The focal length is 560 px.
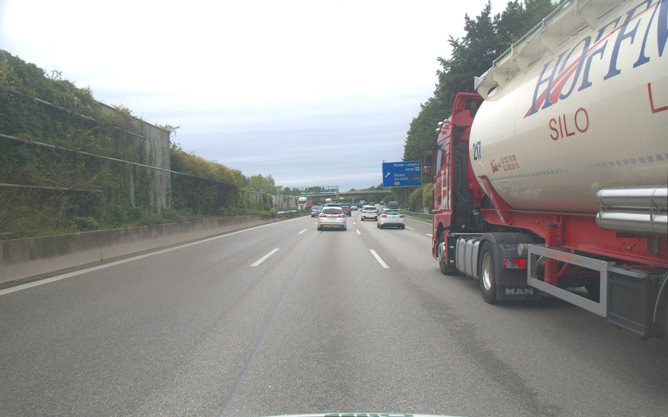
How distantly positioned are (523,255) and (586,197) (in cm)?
138

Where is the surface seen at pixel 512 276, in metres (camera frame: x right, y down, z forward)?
(2.55, 1.00, 8.27)

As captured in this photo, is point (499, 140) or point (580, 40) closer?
point (580, 40)

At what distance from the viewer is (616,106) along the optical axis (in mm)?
5110

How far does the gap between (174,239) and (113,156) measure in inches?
171

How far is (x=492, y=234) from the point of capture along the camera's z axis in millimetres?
11722

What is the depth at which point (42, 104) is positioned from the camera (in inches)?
535

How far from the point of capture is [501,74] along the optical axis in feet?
30.1

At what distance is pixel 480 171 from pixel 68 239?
9.64 metres

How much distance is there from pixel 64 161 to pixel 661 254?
1422 centimetres

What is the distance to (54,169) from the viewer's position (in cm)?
1437

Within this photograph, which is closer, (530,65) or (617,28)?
(617,28)

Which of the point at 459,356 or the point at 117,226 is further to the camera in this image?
the point at 117,226

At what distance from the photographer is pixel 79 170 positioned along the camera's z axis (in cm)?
1541

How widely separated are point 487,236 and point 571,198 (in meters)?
3.86

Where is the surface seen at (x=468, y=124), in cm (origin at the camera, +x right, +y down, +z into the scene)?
(261, -156, 1136)

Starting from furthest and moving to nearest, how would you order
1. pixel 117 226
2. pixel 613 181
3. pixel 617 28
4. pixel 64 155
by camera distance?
pixel 117 226 > pixel 64 155 > pixel 613 181 > pixel 617 28

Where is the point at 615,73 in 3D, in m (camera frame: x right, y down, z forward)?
(2.53, -1.15, 5.14)

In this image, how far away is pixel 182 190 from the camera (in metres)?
26.8

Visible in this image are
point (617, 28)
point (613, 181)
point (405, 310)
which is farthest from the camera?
point (405, 310)

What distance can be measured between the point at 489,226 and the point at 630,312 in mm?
6407

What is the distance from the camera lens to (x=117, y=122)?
1792 centimetres

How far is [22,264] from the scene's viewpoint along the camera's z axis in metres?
11.3
